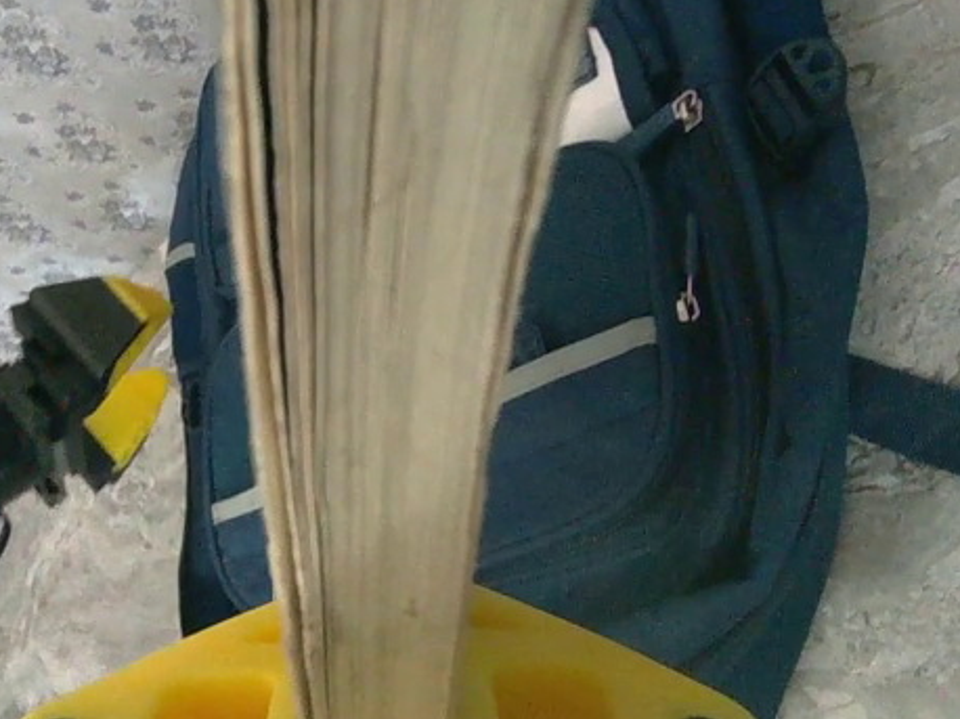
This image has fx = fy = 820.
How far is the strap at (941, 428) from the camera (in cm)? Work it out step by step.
Real size ≈ 2.3 cm
Edges: (931, 464), (954, 388)
Apparent size = √((954 − 931)² + (464 − 388)²) = 79 px
Depth = focal length × real size ÷ apparent size = 820 × 2.3 ÷ 79 = 23.9 cm
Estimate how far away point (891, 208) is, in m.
0.266
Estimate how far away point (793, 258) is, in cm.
25.7
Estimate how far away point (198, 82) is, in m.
0.572
